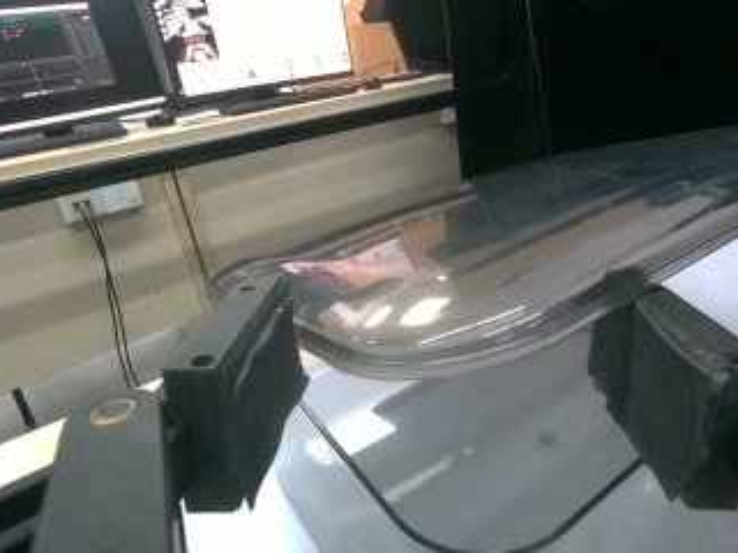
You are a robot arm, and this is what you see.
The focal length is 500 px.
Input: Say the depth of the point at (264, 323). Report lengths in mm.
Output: 91 millimeters
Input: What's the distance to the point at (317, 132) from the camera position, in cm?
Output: 105.5 centimeters
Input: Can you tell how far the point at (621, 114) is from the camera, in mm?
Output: 1298 millimeters
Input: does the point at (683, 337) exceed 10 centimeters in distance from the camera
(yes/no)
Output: no
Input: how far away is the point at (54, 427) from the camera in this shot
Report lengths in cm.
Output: 35.3 centimeters
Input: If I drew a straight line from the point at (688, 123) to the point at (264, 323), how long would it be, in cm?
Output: 138.5 centimeters
